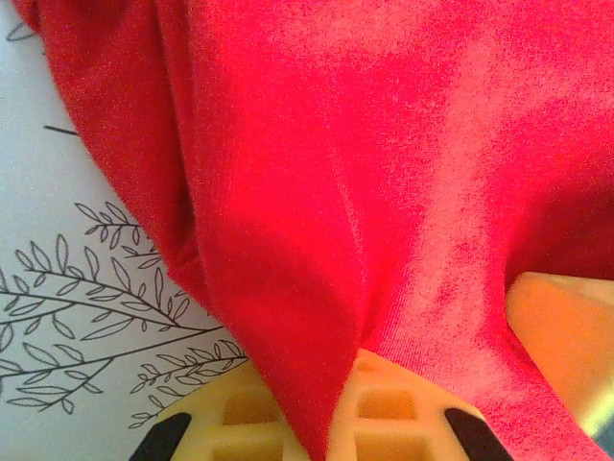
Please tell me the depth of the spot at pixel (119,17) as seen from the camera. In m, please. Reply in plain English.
Roughly 0.070 metres.

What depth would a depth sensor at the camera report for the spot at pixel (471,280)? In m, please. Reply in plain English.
Approximately 0.108 metres.

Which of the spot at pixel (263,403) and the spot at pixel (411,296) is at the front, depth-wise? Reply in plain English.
The spot at pixel (263,403), by the look of it.

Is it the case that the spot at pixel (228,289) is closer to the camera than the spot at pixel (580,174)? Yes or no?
Yes

